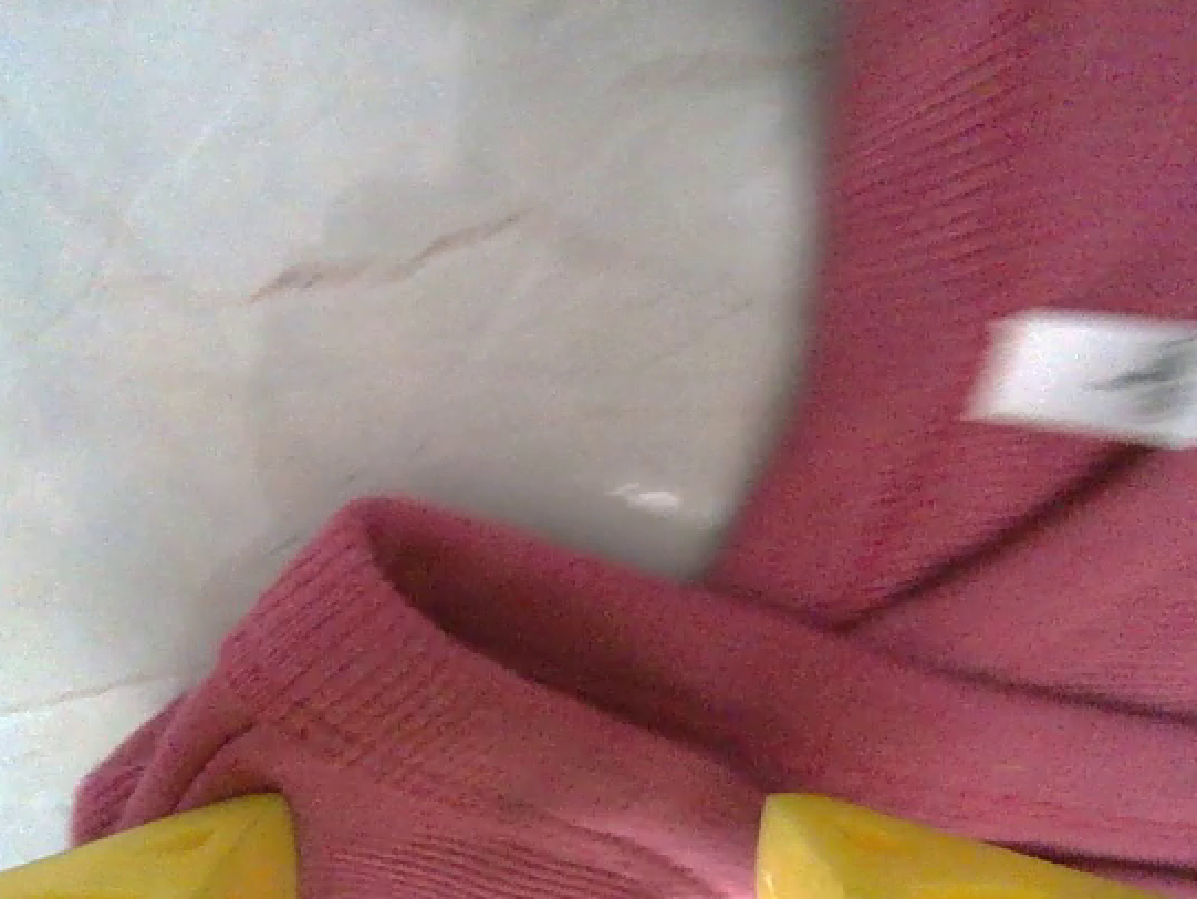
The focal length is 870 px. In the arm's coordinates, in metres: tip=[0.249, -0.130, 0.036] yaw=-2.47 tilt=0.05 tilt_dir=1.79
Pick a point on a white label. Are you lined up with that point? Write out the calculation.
White label: pixel (1109, 377)
Going straight down, the gripper lands at: (528, 801)
Error right in the picture ≈ 0.057 m
Error up in the picture ≈ 0.045 m
Picture right, in the arm's axes = (cos(yaw), sin(yaw)) = (cos(-2.47), sin(-2.47)) = (-0.783, -0.622)
Picture up, in the arm's axes = (-sin(yaw), cos(yaw)) = (0.622, -0.783)
Move = error right × picture right + error up × picture up = 0.057 × (-0.783, -0.622) + 0.045 × (0.622, -0.783) = (-0.017, -0.071) m
Target = tip + move = (0.249, -0.130) + (-0.017, -0.071) = (0.232, -0.201) m
Length of the move = √((-0.017)² + (-0.071)²) = 0.073 m
Lined up (within 0.02 m)? 0.073 ≥ 0.02, so no
